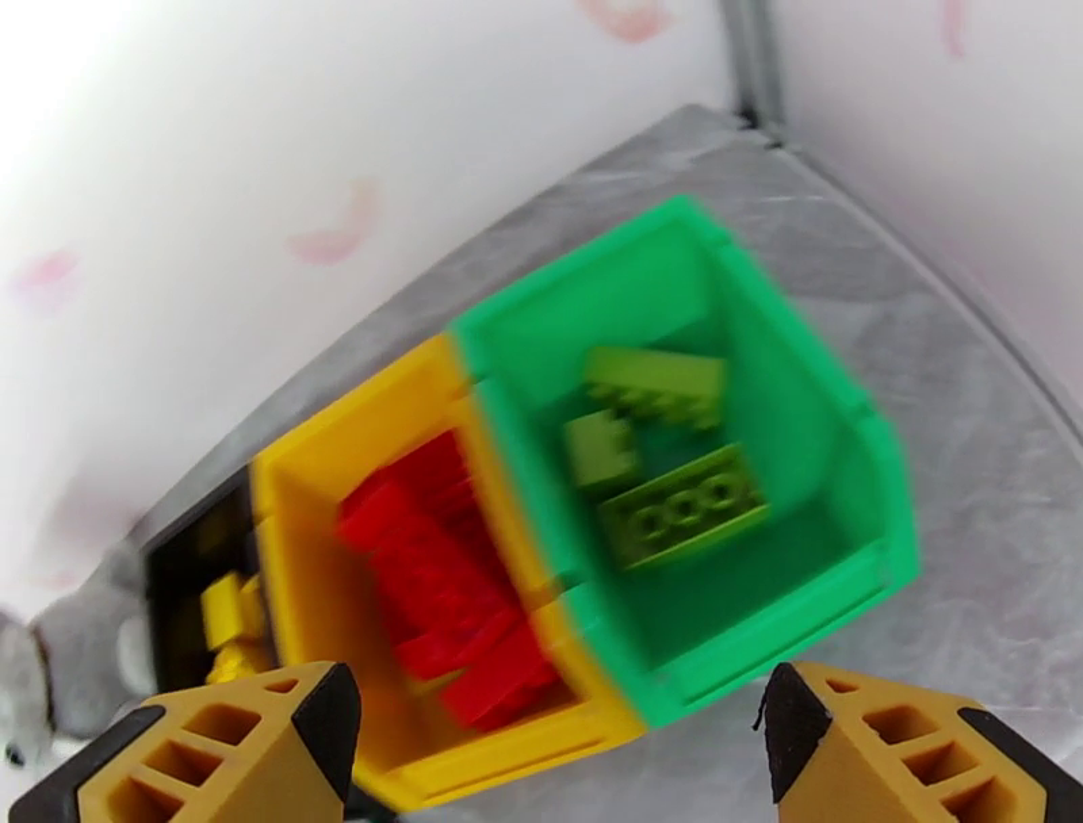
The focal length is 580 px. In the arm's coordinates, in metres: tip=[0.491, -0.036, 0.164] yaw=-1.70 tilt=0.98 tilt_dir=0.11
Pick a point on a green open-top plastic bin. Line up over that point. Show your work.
Green open-top plastic bin: pixel (682, 632)
Going straight down, the gripper lands at: (666, 686)
Error right in the picture ≈ 0.001 m
Error up in the picture ≈ 0.022 m
Picture right, in the arm's axes = (cos(yaw), sin(yaw)) = (cos(-1.70), sin(-1.70)) = (-0.129, -0.992)
Picture up, in the arm's axes = (-sin(yaw), cos(yaw)) = (0.992, -0.129)
Move = error right × picture right + error up × picture up = 0.001 × (-0.129, -0.992) + 0.022 × (0.992, -0.129) = (0.022, -0.004) m
New position = tip + move = (0.491, -0.036) + (0.022, -0.004) = (0.513, -0.040) m
Distance to move = √(0.022² + (-0.004)²) = 0.022 m
Lined up before moving (within 0.02 m)? 0.022 ≥ 0.02, so no
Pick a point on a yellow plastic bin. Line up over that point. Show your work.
Yellow plastic bin: pixel (569, 724)
Going straight down, the gripper lands at: (666, 686)
Error right in the picture ≈ -0.038 m
Error up in the picture ≈ -0.014 m
Picture right, in the arm's axes = (cos(yaw), sin(yaw)) = (cos(-1.70), sin(-1.70)) = (-0.129, -0.992)
Picture up, in the arm's axes = (-sin(yaw), cos(yaw)) = (0.992, -0.129)
Move = error right × picture right + error up × picture up = -0.038 × (-0.129, -0.992) + (-0.014) × (0.992, -0.129) = (-0.009, 0.040) m
New position = tip + move = (0.491, -0.036) + (-0.009, 0.040) = (0.482, 0.004) m
Distance to move = √((-0.009)² + 0.040²) = 0.041 m
Lined up before moving (within 0.02 m)? 0.041 ≥ 0.02, so no
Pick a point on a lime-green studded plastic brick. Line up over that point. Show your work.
Lime-green studded plastic brick: pixel (670, 387)
Going straight down, the gripper lands at: (666, 686)
Error right in the picture ≈ 0.008 m
Error up in the picture ≈ 0.123 m
Picture right, in the arm's axes = (cos(yaw), sin(yaw)) = (cos(-1.70), sin(-1.70)) = (-0.129, -0.992)
Picture up, in the arm's axes = (-sin(yaw), cos(yaw)) = (0.992, -0.129)
Move = error right × picture right + error up × picture up = 0.008 × (-0.129, -0.992) + 0.123 × (0.992, -0.129) = (0.121, -0.024) m
New position = tip + move = (0.491, -0.036) + (0.121, -0.024) = (0.612, -0.060) m
Distance to move = √(0.121² + (-0.024)²) = 0.123 m
Lined up before moving (within 0.02 m)? 0.123 ≥ 0.02, so no
